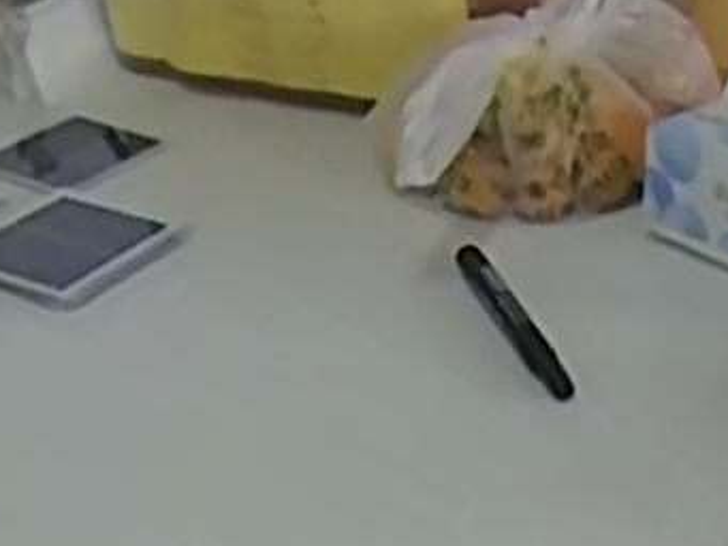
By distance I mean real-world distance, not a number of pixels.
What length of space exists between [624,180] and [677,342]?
0.428 feet

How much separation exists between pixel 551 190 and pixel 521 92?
5.2 centimetres

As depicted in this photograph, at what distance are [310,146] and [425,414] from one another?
266 mm

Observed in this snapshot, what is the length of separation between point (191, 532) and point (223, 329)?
104 millimetres

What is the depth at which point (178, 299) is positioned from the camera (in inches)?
30.41

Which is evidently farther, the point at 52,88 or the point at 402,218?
the point at 52,88

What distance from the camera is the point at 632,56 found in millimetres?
809

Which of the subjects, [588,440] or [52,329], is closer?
[588,440]

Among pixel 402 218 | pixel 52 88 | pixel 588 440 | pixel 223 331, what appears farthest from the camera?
pixel 52 88

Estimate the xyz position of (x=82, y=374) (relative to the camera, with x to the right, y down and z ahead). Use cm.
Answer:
(-12.6, 4.6, 72.6)

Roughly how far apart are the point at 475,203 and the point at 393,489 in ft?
0.602

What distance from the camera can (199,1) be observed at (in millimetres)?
946

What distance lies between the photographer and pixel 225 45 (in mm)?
960

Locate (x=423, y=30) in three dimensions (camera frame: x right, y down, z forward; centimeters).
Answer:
(3.5, -13.8, 90.9)

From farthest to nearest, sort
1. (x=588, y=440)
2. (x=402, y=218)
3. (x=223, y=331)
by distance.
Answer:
(x=402, y=218)
(x=223, y=331)
(x=588, y=440)

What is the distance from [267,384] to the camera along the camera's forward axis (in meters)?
0.727

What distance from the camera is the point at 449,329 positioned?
72.8 cm

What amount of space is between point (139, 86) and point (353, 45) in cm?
15.7

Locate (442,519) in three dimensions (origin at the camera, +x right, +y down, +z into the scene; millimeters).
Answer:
(34, 105, 673)

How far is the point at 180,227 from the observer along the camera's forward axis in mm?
827

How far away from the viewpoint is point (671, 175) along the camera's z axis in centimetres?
76.4

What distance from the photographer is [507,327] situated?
2.350 ft
